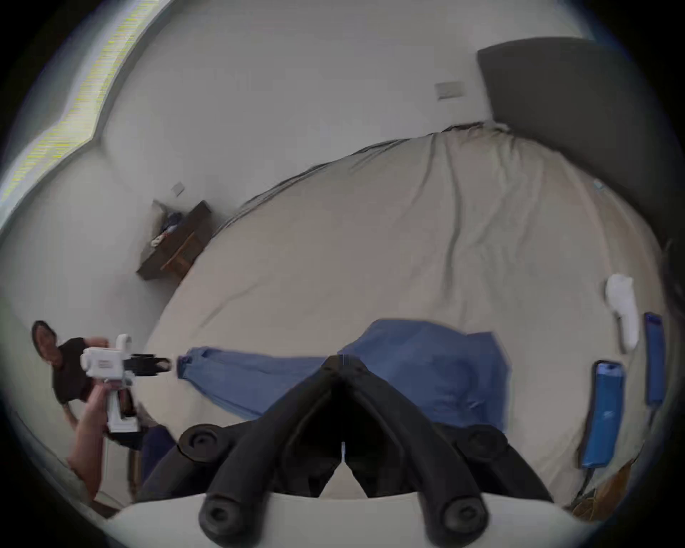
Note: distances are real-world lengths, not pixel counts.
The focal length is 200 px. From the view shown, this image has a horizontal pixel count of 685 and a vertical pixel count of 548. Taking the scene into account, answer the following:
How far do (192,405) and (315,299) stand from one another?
406 millimetres

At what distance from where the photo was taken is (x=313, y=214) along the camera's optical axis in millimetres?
690

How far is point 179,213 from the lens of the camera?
1.468m

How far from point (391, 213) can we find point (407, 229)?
92mm

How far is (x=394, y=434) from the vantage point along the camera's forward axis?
0.168ft

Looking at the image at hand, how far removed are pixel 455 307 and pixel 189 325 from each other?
2.531ft

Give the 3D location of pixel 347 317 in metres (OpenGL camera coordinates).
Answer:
(0.009, -0.075, -0.346)

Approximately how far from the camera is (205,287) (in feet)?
2.294

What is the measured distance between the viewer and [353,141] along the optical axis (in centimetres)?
107.1

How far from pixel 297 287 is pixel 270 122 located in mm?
1167

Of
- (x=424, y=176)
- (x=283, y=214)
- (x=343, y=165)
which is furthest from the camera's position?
(x=343, y=165)

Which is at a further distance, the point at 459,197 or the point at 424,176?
the point at 424,176

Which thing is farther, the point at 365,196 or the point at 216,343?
the point at 365,196

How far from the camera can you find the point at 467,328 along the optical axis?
0.244 m

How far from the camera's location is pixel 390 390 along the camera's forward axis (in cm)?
7.3

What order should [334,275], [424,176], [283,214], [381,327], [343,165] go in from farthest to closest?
1. [343,165]
2. [283,214]
3. [424,176]
4. [334,275]
5. [381,327]

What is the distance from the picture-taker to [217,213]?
1533mm

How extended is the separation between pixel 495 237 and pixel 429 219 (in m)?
0.160

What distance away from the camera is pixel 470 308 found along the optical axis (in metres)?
0.261

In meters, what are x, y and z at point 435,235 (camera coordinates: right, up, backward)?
(0.193, 0.082, -0.390)

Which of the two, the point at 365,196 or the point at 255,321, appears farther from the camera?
the point at 365,196

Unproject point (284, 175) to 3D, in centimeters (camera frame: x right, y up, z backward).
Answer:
(-40.0, 68.8, -127.2)

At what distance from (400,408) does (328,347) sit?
27.3 cm
